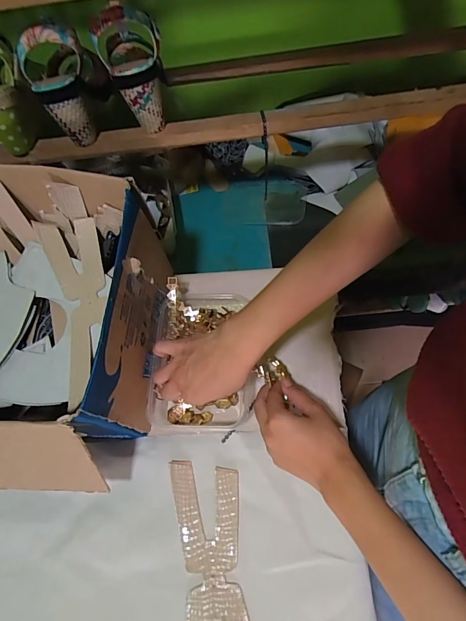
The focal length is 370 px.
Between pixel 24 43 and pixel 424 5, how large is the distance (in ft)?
2.19

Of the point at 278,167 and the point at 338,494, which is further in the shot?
the point at 278,167

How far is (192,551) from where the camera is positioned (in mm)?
397

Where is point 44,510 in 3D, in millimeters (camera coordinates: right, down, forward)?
(-213, 226, 425)

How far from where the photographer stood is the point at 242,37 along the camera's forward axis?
0.73 m

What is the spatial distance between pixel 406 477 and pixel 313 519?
128mm

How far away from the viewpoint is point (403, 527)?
12.15 inches

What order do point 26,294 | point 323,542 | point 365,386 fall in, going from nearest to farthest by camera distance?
point 323,542
point 26,294
point 365,386

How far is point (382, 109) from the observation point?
51.8 centimetres

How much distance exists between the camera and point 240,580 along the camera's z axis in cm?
38.3

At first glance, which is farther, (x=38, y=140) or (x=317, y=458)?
(x=38, y=140)

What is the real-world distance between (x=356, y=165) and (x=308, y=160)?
102 millimetres

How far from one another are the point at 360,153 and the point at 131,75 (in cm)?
48.2

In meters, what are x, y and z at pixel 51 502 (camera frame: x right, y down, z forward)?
(-0.206, 0.218, 0.428)

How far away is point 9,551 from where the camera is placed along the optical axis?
40.8 cm

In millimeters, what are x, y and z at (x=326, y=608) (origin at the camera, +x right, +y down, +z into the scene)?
(91, 289, 362)

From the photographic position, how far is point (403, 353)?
1192 mm

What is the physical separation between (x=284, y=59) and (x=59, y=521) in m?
0.73

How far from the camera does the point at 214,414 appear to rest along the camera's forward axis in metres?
0.46

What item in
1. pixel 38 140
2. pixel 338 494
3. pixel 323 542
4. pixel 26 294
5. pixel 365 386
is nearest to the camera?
pixel 338 494

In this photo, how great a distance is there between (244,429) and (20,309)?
311 millimetres

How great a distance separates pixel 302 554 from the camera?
38.4 centimetres
